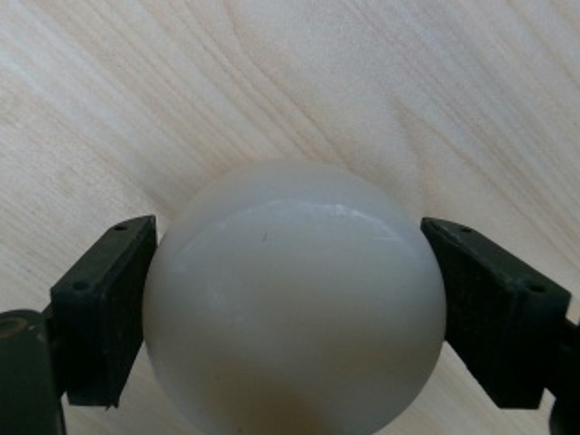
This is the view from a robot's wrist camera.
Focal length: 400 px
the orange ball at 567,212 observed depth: Not in view
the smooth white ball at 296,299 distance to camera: 0.08 m
